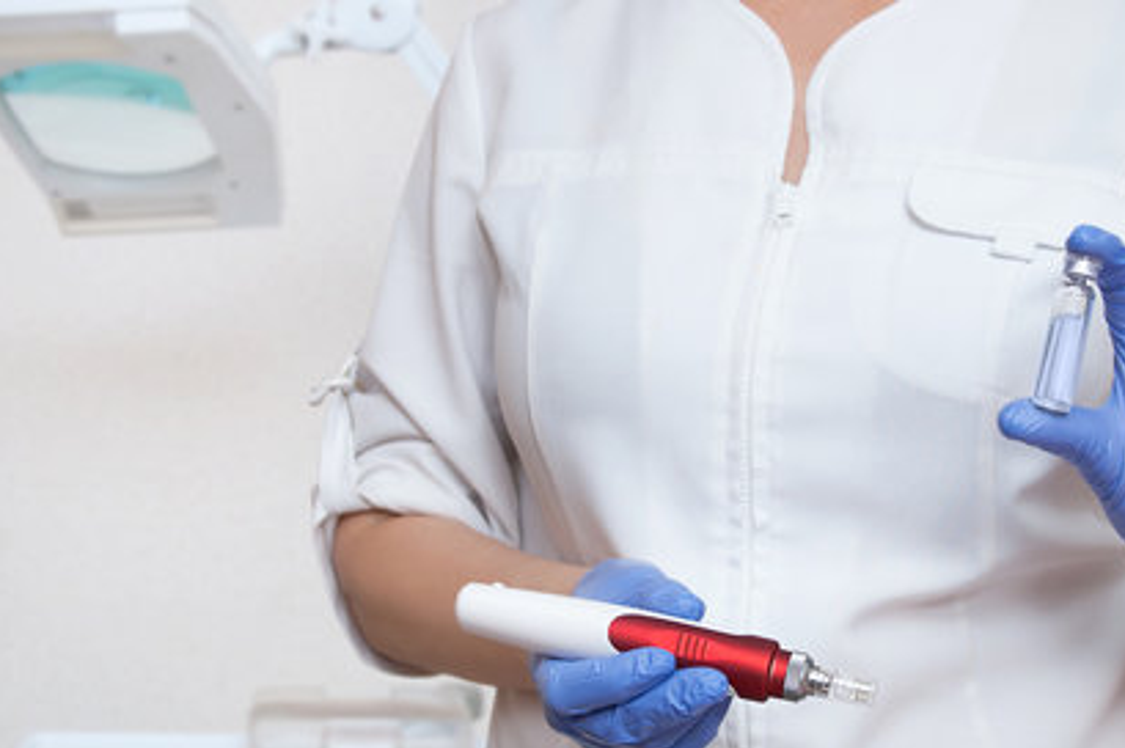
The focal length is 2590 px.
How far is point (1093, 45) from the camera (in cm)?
117.2
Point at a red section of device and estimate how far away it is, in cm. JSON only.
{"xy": [711, 653], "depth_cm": 105.4}
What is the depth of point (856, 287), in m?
1.139
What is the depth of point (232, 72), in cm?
143.0
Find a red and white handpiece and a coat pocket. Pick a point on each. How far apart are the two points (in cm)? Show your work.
Red and white handpiece: at (645, 628), depth ≈ 106.7 cm
Coat pocket: at (988, 273), depth ≈ 113.2 cm
Gap across the image ≈ 21.2 cm
Depth gap = 113.2 - 106.7 = 6.5 cm
Straight-line distance = sqrt(gap across the image^2 + depth gap^2) = sqrt(21.2^2 + 6.5^2) = 22.2 cm
